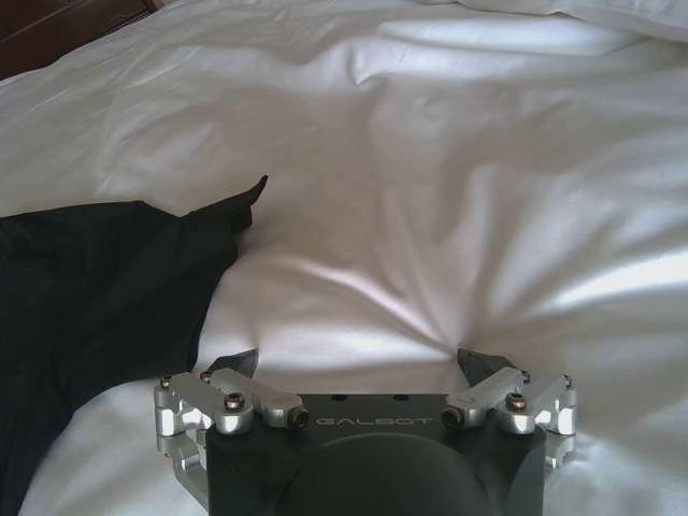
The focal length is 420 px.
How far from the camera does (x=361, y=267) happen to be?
237mm

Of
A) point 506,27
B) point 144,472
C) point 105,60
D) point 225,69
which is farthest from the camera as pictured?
point 105,60

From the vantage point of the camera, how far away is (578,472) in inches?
5.85

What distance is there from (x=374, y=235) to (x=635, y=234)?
128 mm

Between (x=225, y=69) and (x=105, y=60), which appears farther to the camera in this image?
(x=105, y=60)

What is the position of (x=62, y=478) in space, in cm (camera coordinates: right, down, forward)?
(-14.6, 11.5, 22.0)

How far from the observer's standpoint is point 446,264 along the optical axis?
8.64 inches

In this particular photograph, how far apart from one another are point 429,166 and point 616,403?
0.569 ft

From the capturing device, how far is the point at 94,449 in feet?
0.744

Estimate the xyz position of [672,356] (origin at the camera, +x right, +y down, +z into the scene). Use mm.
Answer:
(123, 35, 154)

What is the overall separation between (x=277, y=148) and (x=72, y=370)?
231 millimetres

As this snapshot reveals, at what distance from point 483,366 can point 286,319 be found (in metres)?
0.106

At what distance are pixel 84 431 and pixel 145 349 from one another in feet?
0.182

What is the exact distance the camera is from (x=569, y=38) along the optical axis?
11.99 inches

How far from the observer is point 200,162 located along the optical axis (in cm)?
40.5

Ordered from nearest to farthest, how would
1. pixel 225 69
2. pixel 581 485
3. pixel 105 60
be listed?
pixel 581 485 → pixel 225 69 → pixel 105 60

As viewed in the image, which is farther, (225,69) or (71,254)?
(225,69)

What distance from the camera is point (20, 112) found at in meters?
0.827

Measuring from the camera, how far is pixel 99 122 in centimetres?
59.1

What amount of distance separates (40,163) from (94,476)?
508 millimetres

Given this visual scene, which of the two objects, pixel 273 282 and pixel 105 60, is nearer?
pixel 273 282

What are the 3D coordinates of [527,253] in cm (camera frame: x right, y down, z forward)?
(9.1, -0.4, 20.3)

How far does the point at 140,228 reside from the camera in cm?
36.1
